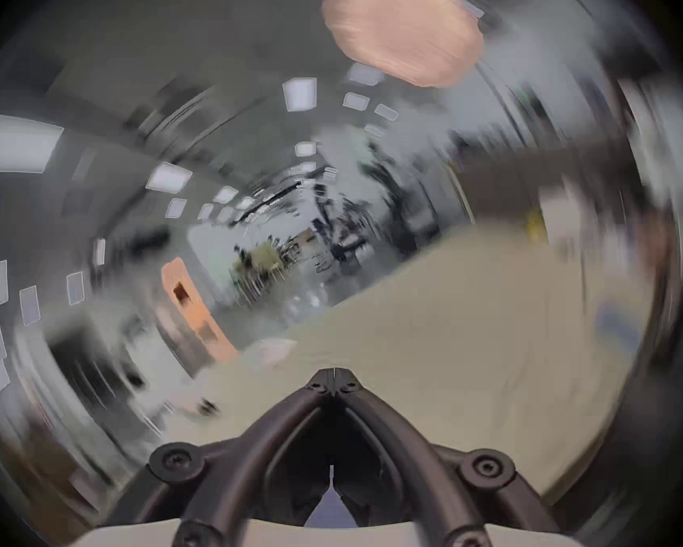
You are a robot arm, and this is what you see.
> From the camera, how far is the spot at [491, 243], in inches? Return JSON.
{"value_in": 38.8}
> How far off is the spot at [467, 410] from whoever took this picture, in inches? Return JSON.
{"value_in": 14.4}
> Report the point-to-point distance between the spot at [498, 242] and the spot at [403, 395]. (Unit: inches) Return JSON.
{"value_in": 35.9}
> What distance separates the spot at [156, 366] from the spot at [467, 410], in inches? Return JSON.
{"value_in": 108.7}
> Which is at a greater distance from the camera, the spot at [480, 295] or the spot at [156, 366]? Return JSON.
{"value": "spot at [156, 366]"}
